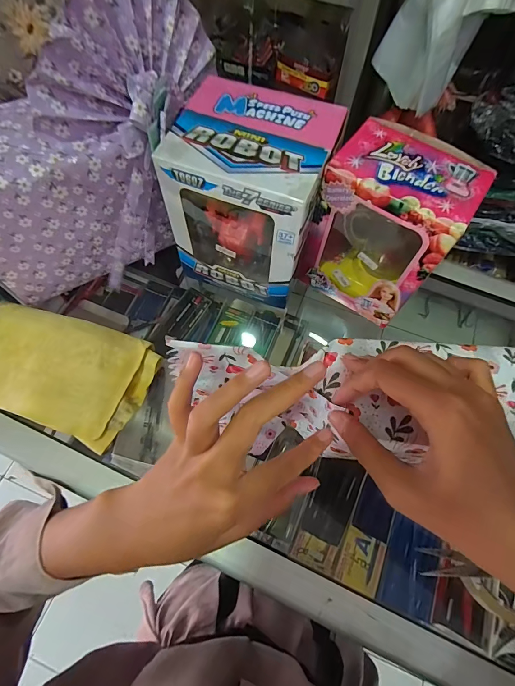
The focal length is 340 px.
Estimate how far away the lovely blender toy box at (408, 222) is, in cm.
31.0
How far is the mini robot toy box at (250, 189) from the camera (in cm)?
32.0
